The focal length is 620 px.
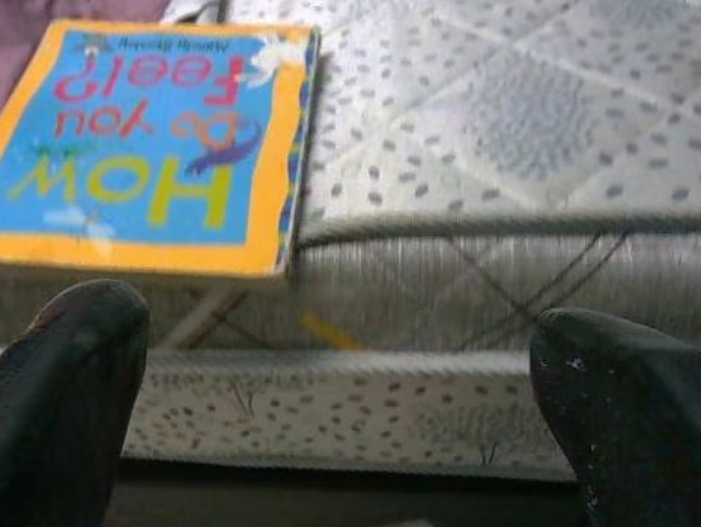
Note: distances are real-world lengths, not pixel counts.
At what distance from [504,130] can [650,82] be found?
83 mm

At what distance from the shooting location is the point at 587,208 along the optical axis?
27.4cm

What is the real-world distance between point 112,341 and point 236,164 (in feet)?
0.725

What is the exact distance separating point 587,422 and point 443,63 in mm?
303

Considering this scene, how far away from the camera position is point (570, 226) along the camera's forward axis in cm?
26.9

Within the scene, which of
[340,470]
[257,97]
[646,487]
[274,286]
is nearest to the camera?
[646,487]

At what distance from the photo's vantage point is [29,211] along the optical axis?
27.0cm

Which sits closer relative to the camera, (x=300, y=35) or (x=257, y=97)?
(x=257, y=97)

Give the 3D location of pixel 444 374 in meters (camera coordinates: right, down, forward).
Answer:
(0.044, 0.053, 0.294)

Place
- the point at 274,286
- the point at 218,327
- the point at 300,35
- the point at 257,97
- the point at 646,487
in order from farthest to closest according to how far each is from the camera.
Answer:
the point at 300,35 > the point at 257,97 > the point at 218,327 > the point at 274,286 > the point at 646,487

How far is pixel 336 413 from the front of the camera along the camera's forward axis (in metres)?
0.339

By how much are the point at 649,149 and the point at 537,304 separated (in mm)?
92

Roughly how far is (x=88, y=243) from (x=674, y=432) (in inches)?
9.65

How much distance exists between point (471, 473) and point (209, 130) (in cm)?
26.5

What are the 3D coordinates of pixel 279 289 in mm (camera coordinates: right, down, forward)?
(-31, 12, 261)

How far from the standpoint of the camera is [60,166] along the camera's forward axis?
28.9 cm

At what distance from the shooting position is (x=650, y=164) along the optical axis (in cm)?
28.8

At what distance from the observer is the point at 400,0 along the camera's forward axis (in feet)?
1.342

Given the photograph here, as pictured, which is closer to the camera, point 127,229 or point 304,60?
point 127,229

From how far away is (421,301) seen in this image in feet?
0.915

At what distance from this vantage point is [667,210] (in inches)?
10.62

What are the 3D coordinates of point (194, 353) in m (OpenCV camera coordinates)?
(-0.079, 0.046, 0.303)

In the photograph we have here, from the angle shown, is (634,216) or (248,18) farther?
(248,18)
